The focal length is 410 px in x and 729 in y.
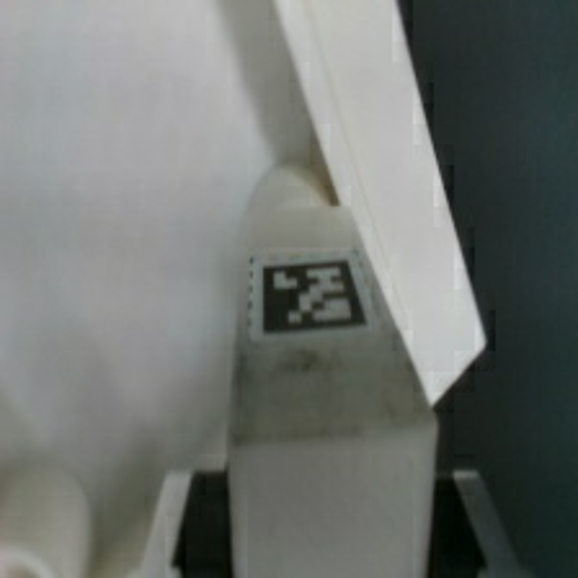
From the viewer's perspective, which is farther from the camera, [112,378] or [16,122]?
[112,378]

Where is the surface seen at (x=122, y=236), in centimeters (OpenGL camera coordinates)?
(-6.0, 0.9, -14.3)

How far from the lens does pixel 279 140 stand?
5.55 inches

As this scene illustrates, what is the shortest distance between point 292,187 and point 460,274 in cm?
5.5

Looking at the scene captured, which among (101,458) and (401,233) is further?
(101,458)

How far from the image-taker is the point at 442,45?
0.461 ft

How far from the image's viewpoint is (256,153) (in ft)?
0.463

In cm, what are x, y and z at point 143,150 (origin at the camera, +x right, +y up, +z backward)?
(-5.0, 2.5, -13.8)

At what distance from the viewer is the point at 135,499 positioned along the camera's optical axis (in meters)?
0.166

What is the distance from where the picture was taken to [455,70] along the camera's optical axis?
0.469 ft

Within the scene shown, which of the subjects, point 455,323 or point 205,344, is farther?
point 205,344

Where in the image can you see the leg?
[310, 362]

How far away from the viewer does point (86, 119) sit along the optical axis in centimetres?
13.4

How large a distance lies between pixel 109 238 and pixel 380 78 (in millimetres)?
96

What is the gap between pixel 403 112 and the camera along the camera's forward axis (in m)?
0.115

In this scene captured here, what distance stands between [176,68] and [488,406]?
14.5cm

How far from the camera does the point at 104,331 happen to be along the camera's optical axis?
150mm

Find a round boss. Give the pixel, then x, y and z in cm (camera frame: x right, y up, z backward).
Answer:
(37,530), at (-9.2, -5.0, -14.7)

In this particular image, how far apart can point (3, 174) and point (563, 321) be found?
0.696ft
